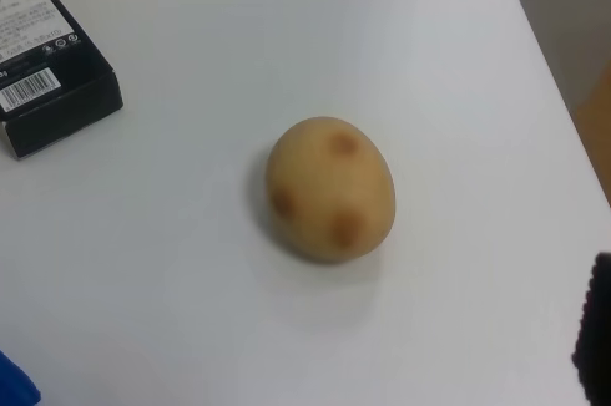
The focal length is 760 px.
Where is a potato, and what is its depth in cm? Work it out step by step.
Position in the image: (328, 176)
Endpoints: (316, 117), (343, 259)
Size in the image = √((343 − 316)² + (259 − 117)²) = 145 px
Physical size ≈ 7.4 cm
Distance from the camera = focal length × physical size ÷ size in the image = 760 × 7.4 ÷ 145 = 38.8 cm
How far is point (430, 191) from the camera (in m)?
0.421
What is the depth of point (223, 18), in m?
0.490
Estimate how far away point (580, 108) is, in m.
1.317
